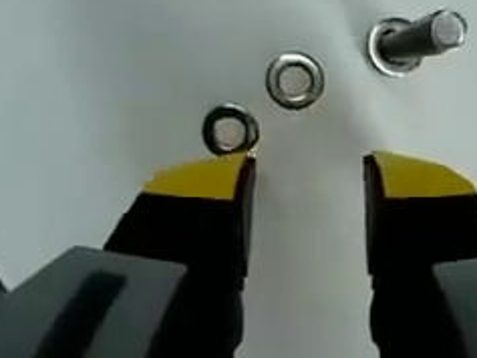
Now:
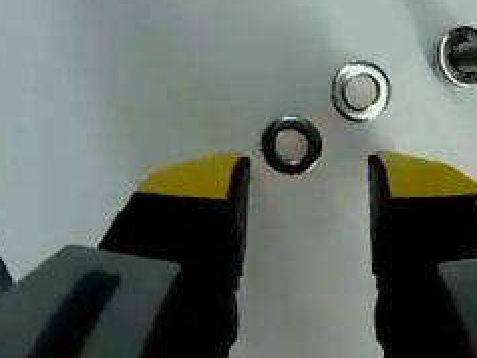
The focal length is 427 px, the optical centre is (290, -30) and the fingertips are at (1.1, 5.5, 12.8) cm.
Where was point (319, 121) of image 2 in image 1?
[255, 109]
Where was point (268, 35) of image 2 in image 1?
[208, 29]
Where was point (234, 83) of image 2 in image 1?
[185, 77]
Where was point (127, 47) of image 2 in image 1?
[89, 44]
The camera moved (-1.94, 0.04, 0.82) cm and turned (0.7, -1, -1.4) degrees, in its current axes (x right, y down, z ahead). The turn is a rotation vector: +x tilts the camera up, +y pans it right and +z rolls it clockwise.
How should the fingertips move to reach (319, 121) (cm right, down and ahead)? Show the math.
Same point in image 1: (255, 109)
Lens distortion: small
With the camera's turn undone = (255, 109) rotated by (-0.7, 1, 1.4) degrees = (259, 114)
Parallax in x = 259 - 319 = -60 px
Pixels from centre = 259 - 290 = -31 px
Depth = (focal length · move right - pixels from centre · move ahead) / parallax = (427 · (-1.94) - (-31) · 0.82) / (-60) = (-828.38 - (-25.42)) / (-60) = -802.96 / (-60) = 13.4 cm
Right of the camera ≈ 1.0 cm
Down from the camera ≈ 5.0 cm
From the fingertips = (right, down, depth) - fingertips = (1.0, 5.0, 13.4) - (1.1, 5.5, 12.8) = (-0.1, -0.5, 0.6) cm
Between the fingers? maybe
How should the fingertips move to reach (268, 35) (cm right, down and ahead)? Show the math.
Same point in image 1: (208, 29)
Lens distortion: small
With the camera's turn undone = (208, 29) rotated by (-0.7, 1, 1.4) degrees = (214, 32)
Parallax in x = 214 - 268 = -54 px
Pixels from centre = 214 - 290 = -76 px
Depth = (focal length · move right - pixels from centre · move ahead) / parallax = (427 · (-1.94) - (-76) · 0.82) / (-54) = (-828.38 - (-62.32)) / (-54) = -766.06 / (-54) = 14.2 cm
Right of the camera = (x - centre x) · depth / focal length = (268 - 290) · 14.2 / 427 = -0.7 cm
Down from the camera = (y - centre y) · depth / focal length = (35 - (-30)) · 14.2 / 427 = 2.2 cm
From the fingertips = (right, down, depth) - fingertips = (-0.7, 2.2, 14.2) - (1.1, 5.5, 12.8) = (-1.8, -3.3, 1.4) cm
Between the fingers? no
